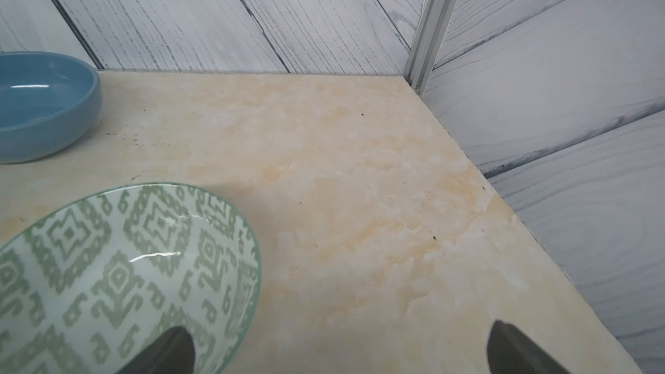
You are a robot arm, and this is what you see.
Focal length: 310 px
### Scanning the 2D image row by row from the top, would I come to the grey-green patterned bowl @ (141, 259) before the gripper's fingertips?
yes

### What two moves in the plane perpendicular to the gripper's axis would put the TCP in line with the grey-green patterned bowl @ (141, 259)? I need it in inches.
4.7 to the left, 1.8 down

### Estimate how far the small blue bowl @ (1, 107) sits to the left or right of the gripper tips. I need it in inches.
11.8 to the left

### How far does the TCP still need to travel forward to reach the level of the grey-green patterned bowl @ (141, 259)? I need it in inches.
2.8

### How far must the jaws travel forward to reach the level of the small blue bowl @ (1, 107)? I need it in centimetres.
19.2

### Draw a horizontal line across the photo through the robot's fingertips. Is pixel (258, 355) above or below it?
below

